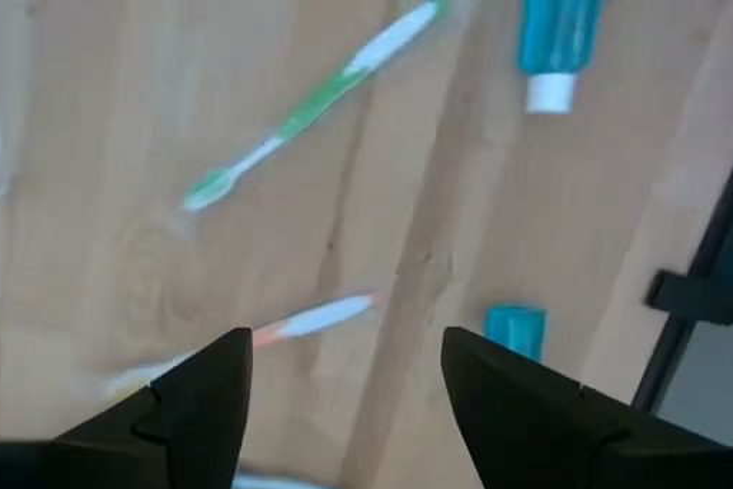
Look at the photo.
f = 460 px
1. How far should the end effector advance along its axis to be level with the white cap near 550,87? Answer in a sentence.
The remaining forward travel before the fingers are even with the white cap near 550,87 is 16.7 cm.
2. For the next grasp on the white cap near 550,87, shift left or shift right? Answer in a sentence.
The side of the gripper that the white cap near 550,87 is on is the right.
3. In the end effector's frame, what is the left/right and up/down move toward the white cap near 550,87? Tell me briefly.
Move 12.3 cm right and 5.9 cm up.
